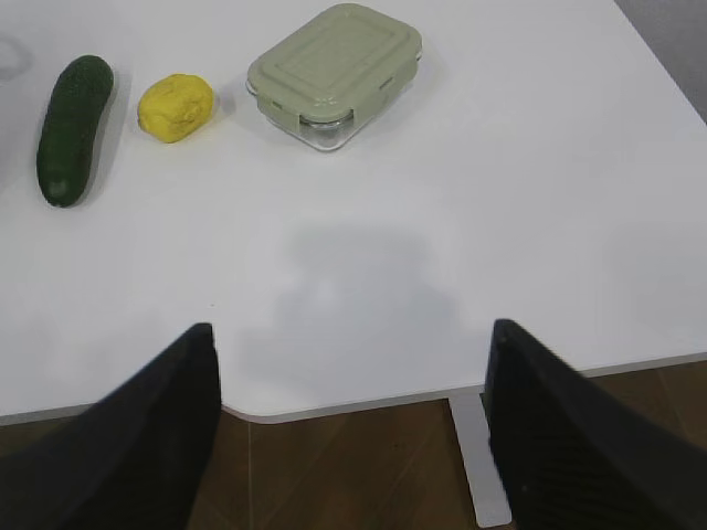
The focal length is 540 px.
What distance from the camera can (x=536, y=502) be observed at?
9.4cm

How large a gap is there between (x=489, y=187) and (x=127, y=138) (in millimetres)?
317

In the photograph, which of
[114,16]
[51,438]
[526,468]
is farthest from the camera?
[114,16]

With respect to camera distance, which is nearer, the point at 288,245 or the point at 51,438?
the point at 51,438

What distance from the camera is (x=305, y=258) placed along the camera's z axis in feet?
1.327

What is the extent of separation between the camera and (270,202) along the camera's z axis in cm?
43.7

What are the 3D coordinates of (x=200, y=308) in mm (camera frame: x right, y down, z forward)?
(-110, 45, 383)

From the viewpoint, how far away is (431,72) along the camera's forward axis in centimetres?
52.6

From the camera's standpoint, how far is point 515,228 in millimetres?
417

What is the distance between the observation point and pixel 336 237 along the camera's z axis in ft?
1.362

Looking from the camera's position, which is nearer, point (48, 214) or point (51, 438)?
point (51, 438)

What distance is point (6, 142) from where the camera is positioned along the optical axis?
0.482 m

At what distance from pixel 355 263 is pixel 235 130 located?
17.8 cm

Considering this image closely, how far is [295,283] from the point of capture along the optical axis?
39.3 cm

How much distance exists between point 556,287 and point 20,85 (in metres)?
0.521

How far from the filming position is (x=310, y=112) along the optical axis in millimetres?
414

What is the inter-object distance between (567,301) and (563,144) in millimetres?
156

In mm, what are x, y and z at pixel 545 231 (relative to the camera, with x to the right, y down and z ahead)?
(144, -10, 414)

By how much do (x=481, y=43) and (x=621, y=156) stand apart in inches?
7.32

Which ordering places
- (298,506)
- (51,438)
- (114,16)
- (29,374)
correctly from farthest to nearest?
(298,506)
(114,16)
(29,374)
(51,438)

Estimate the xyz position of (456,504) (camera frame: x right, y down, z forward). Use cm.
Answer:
(19.4, 50.0, 105.4)

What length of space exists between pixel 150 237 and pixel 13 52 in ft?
1.008

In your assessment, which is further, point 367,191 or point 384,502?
point 384,502
